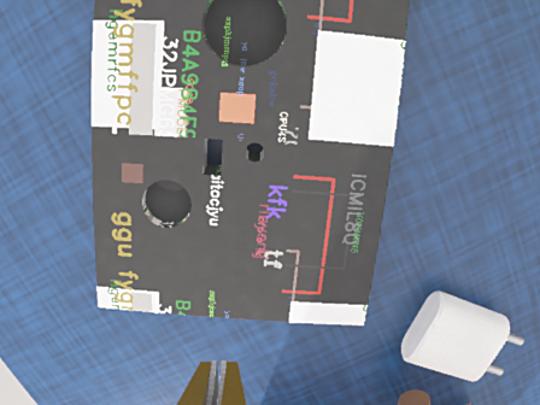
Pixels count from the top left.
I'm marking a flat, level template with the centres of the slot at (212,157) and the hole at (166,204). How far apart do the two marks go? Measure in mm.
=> 26 mm.
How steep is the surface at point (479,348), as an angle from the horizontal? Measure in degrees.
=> 0 deg.
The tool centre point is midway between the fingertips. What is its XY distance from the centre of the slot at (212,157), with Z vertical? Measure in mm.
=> 35 mm.
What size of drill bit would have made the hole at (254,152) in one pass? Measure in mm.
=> 7 mm.
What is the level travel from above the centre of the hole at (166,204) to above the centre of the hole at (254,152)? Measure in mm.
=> 39 mm.
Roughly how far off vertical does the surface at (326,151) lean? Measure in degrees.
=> 90 deg.
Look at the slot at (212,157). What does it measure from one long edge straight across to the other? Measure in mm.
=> 7 mm.
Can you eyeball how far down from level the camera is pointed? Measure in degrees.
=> 72 deg.
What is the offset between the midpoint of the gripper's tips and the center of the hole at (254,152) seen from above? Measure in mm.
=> 37 mm.
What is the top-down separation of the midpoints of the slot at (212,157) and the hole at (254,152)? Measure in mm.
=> 16 mm.
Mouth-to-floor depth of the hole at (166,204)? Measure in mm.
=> 5 mm.
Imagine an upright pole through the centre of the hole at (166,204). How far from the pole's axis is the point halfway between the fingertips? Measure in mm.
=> 30 mm.
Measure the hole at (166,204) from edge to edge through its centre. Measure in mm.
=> 19 mm.
